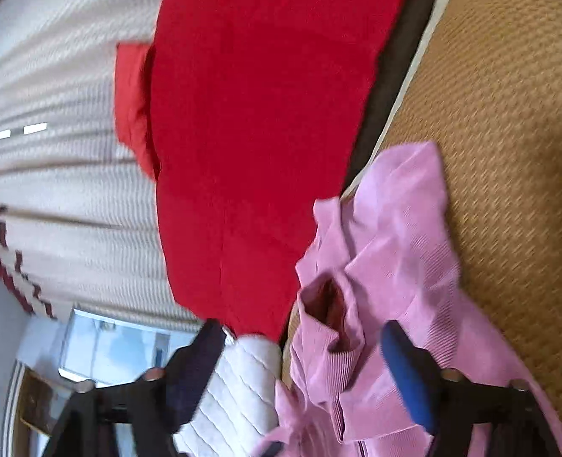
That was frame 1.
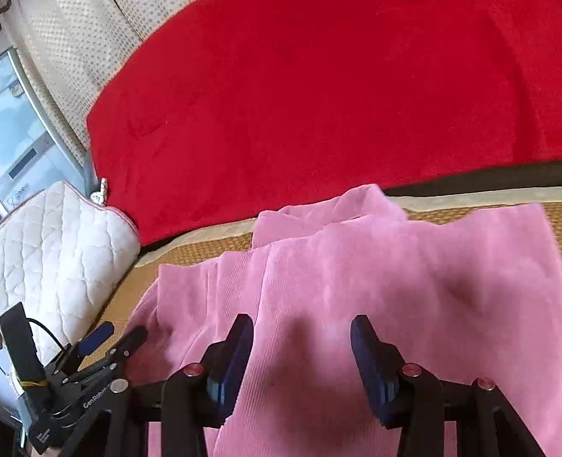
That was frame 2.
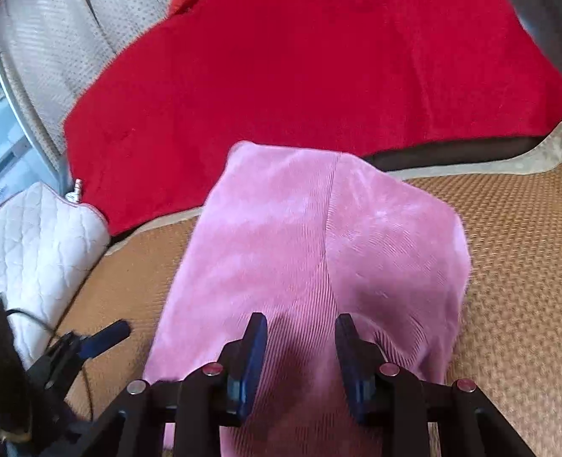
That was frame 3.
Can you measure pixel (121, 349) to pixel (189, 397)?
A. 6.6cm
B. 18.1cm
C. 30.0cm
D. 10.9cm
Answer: C.
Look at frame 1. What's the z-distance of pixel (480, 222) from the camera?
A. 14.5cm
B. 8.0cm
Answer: A.
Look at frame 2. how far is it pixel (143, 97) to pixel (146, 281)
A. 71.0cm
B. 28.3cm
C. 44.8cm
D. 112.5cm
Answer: C.
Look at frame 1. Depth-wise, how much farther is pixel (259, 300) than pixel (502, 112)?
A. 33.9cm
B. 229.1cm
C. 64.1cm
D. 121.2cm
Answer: C.
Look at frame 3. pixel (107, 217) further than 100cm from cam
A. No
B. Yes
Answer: A.
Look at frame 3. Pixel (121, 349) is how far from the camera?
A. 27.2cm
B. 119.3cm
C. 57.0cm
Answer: A.
